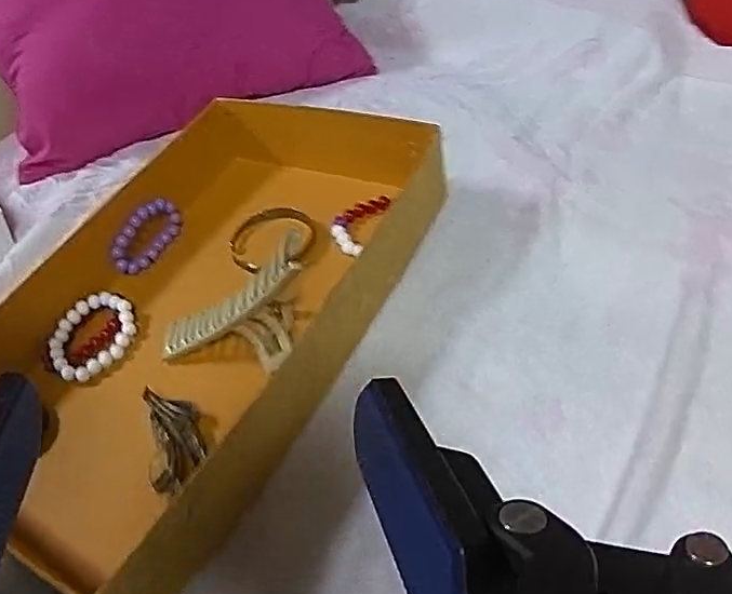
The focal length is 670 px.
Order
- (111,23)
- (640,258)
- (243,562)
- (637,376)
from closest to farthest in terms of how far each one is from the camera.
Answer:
1. (243,562)
2. (637,376)
3. (640,258)
4. (111,23)

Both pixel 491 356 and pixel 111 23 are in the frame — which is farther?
pixel 111 23

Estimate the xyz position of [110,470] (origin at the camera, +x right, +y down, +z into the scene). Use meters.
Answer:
(-0.142, 0.104, 0.357)

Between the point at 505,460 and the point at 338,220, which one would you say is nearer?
the point at 505,460

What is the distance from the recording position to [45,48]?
21.39 inches

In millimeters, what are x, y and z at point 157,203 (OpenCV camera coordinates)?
(-158, -70, 483)

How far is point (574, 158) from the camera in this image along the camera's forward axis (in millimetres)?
531

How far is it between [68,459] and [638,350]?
349 mm

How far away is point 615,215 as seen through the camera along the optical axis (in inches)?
18.67

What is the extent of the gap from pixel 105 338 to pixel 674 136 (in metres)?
0.507

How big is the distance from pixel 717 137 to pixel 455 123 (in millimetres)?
255

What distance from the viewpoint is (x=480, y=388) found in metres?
0.376

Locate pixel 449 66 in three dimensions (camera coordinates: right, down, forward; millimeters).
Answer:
(103, -256, 724)

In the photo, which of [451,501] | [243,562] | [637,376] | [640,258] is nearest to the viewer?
[451,501]

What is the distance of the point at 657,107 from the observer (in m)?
0.592

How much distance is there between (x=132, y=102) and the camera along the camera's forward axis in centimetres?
58.9

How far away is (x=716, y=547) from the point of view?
82mm

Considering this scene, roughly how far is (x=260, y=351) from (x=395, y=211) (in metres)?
0.118

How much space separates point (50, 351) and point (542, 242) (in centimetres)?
34.9

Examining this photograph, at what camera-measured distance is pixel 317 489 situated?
344 millimetres

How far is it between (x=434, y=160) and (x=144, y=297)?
0.223 m

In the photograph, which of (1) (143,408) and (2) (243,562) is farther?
(1) (143,408)

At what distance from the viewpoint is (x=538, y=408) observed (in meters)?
0.364
